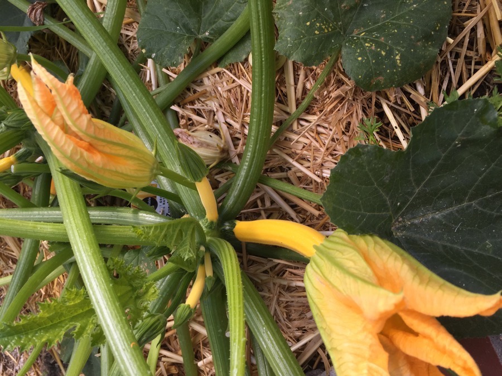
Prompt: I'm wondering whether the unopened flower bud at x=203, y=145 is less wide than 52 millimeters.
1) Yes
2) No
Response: 1)

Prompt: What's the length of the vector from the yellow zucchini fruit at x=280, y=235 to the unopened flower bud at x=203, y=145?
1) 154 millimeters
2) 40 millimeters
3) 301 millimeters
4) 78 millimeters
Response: 1)

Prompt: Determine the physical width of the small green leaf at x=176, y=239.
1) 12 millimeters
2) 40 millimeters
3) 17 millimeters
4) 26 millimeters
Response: 2)

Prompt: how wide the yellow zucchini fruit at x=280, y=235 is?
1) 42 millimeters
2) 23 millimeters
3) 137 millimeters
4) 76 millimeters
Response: 2)

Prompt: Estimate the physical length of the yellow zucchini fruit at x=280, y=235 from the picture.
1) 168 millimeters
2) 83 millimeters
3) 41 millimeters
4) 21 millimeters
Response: 2)

